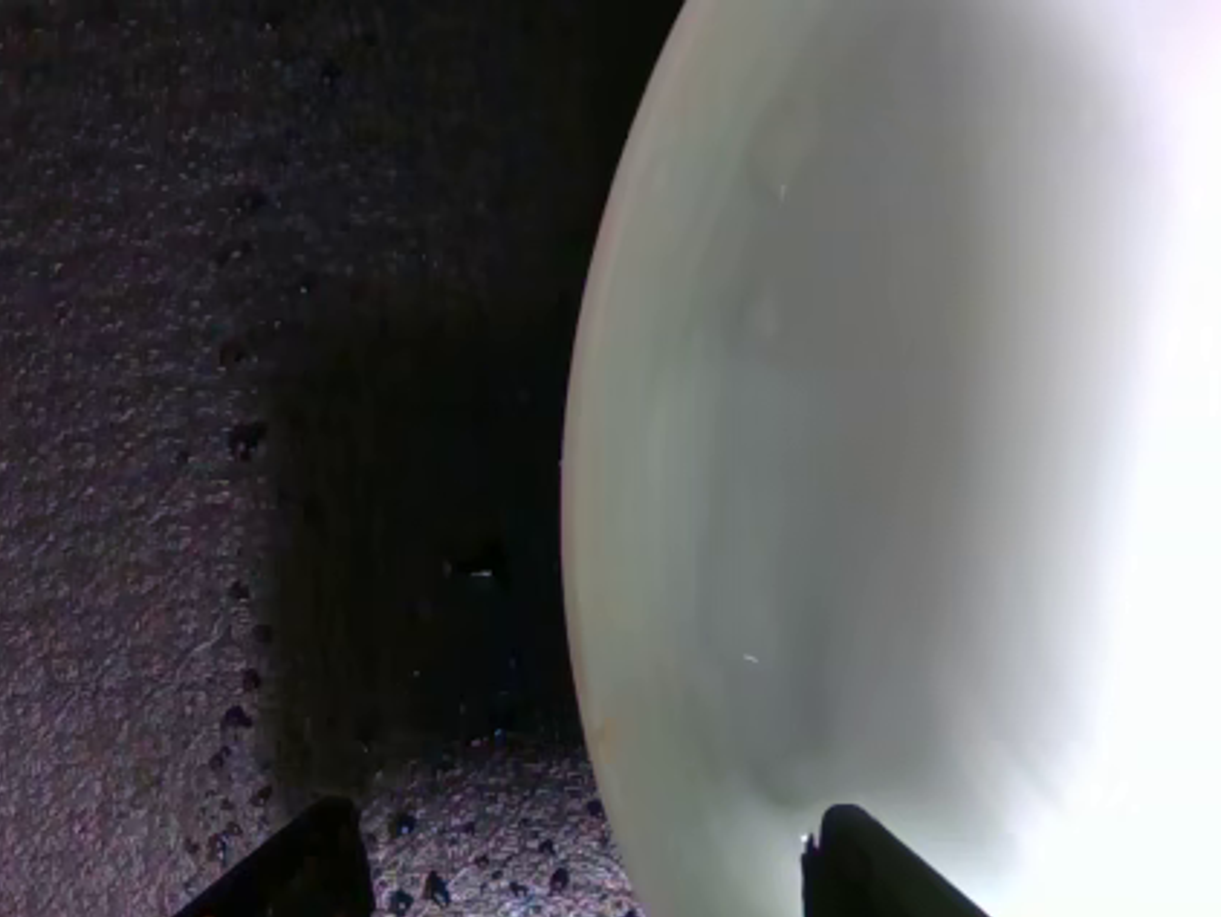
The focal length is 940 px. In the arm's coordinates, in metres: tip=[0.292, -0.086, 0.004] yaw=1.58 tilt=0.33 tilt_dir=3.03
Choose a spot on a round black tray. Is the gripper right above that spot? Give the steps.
Round black tray: at (7, 435)
Going straight down, the gripper lands at: (576, 806)
Offset right in the picture ≈ -0.061 m
Offset up in the picture ≈ 0.043 m
Picture right, in the arm's axes = (cos(yaw), sin(yaw)) = (cos(1.58), sin(1.58)) = (-0.009, 1.000)
Picture up, in the arm's axes = (-sin(yaw), cos(yaw)) = (-1.000, -0.009)
Move = offset right × picture right + offset up × picture up = -0.061 × (-0.009, 1.000) + 0.043 × (-1.000, -0.009) = (-0.042, -0.061) m
New position = tip + move = (0.292, -0.086) + (-0.042, -0.061) = (0.250, -0.147) m
Length of the move = √((-0.042)² + (-0.061)²) = 0.074 m
Lined up (within 0.02 m)? 0.074 ≥ 0.02, so no
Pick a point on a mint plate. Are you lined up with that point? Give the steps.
Mint plate: at (1045, 522)
Going straight down, the gripper lands at: (576, 806)
Offset right in the picture ≈ 0.052 m
Offset up in the picture ≈ 0.033 m
Picture right, in the arm's axes = (cos(yaw), sin(yaw)) = (cos(1.58), sin(1.58)) = (-0.009, 1.000)
Picture up, in the arm's axes = (-sin(yaw), cos(yaw)) = (-1.000, -0.009)
Move = offset right × picture right + offset up × picture up = 0.052 × (-0.009, 1.000) + 0.033 × (-1.000, -0.009) = (-0.033, 0.052) m
New position = tip + move = (0.292, -0.086) + (-0.033, 0.052) = (0.259, -0.034) m
Length of the move = √((-0.033)² + 0.052²) = 0.062 m
Lined up (within 0.02 m)? 0.062 ≥ 0.02, so no
